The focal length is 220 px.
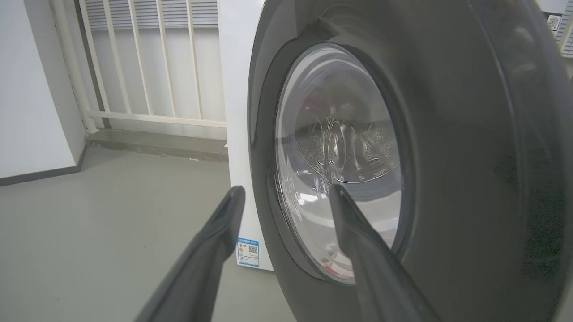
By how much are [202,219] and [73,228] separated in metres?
0.49

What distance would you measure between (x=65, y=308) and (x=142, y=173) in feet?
2.56

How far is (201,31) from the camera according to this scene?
3.618ft

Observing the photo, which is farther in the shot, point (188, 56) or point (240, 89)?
point (188, 56)

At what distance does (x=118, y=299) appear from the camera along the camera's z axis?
565 mm

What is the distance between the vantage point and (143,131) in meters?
1.49

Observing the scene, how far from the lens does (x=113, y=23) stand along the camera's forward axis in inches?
44.42

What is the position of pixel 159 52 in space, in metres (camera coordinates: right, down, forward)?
(-0.718, -0.579, 1.193)

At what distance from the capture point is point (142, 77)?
49.62 inches

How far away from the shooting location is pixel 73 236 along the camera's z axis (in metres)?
0.76

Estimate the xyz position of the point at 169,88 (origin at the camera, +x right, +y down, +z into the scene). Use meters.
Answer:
(-0.698, -0.400, 1.269)

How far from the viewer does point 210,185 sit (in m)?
1.10

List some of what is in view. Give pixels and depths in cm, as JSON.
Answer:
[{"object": "white railing", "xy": [143, 67], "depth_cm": 122.5}]

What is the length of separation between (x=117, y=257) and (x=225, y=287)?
0.40 m

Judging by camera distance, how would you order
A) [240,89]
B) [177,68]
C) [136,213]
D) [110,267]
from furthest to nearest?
[177,68]
[136,213]
[110,267]
[240,89]

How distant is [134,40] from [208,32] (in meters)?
0.45

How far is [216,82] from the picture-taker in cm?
121.4

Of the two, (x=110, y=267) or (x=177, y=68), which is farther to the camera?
(x=177, y=68)
